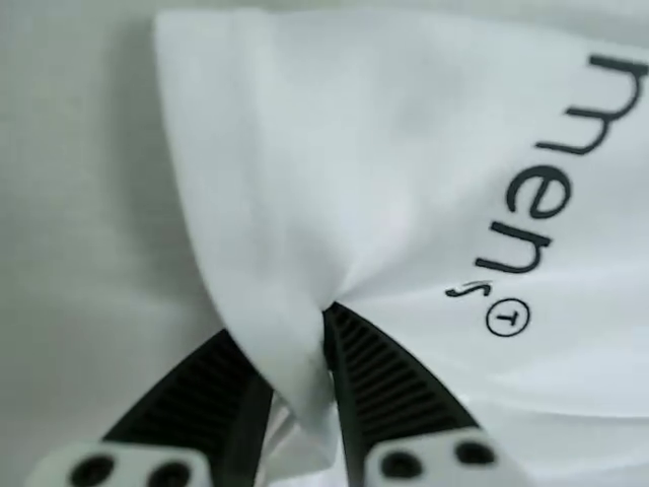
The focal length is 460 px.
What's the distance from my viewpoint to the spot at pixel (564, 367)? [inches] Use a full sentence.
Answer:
The spot at pixel (564, 367) sits 7 inches from the camera.
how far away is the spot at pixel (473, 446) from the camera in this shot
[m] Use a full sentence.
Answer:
Looking through the camera, the spot at pixel (473, 446) is about 0.09 meters away.
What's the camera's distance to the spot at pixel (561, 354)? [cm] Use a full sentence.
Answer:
Relative to the camera, the spot at pixel (561, 354) sits at a depth of 18 centimeters.
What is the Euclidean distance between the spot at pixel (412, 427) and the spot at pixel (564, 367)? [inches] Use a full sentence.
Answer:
In the real scene, the spot at pixel (412, 427) and the spot at pixel (564, 367) are separated by 4 inches, point to point.
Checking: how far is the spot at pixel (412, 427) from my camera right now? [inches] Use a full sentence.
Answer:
The spot at pixel (412, 427) appears at a camera distance of 4 inches.
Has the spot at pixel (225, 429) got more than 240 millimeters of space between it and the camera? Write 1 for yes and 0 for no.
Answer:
0
